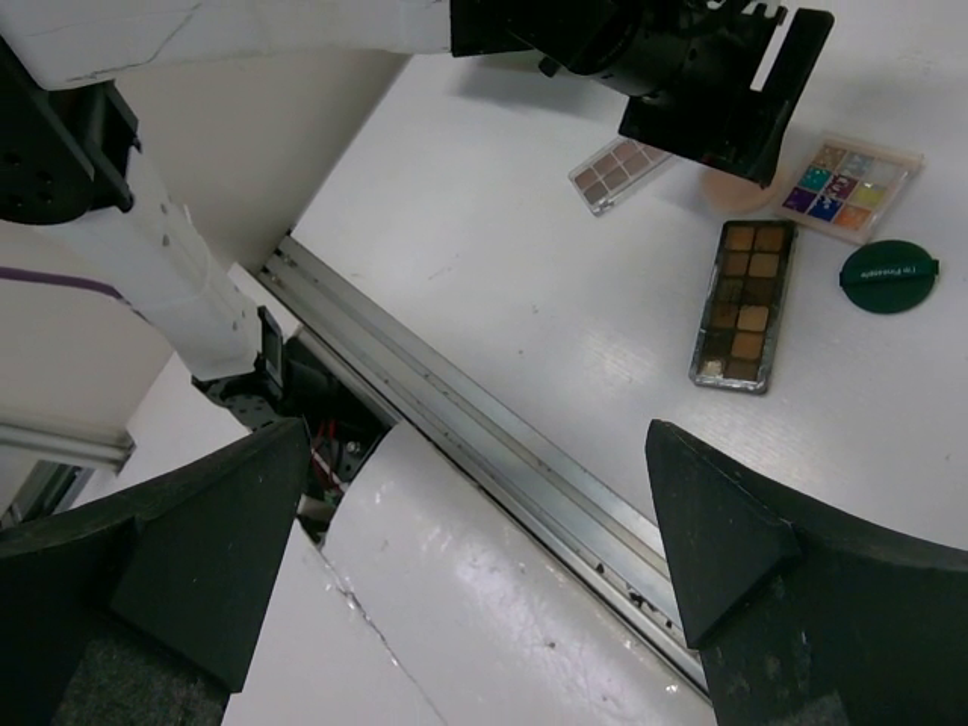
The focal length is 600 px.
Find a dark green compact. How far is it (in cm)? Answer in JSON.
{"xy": [888, 276], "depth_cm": 37.9}
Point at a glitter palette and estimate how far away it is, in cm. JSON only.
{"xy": [849, 185], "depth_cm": 41.6}
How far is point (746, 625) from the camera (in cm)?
9.1
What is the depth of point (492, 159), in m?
0.616
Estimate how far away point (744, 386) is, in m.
0.405
